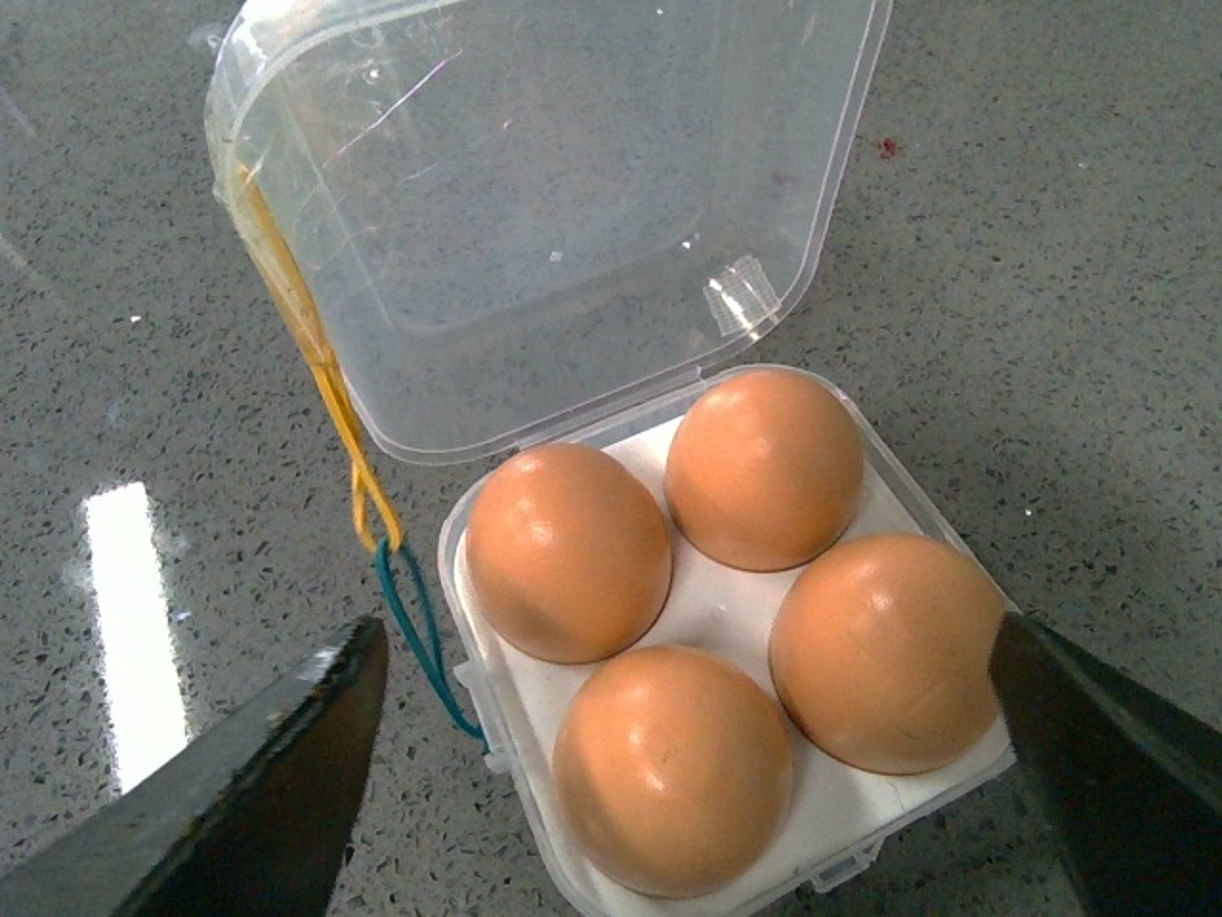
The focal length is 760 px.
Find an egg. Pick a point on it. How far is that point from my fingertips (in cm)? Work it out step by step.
Where the fingertips would meet: at (672, 638), depth ≈ 10.0 cm
Egg: at (673, 759), depth ≈ 11.9 cm
Forward = object depth - fingertip depth = 11.9 - 10.0 = 1.9 cm
Right of the fingertips ≈ 0.2 cm
Down from the fingertips ≈ 2.3 cm
Total distance = √(forward² + right² + down²) = √(1.9² + 0.2² + 2.3²) = 3.0 cm
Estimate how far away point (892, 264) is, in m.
0.254
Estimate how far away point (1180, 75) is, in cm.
30.1
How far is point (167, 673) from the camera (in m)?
0.192
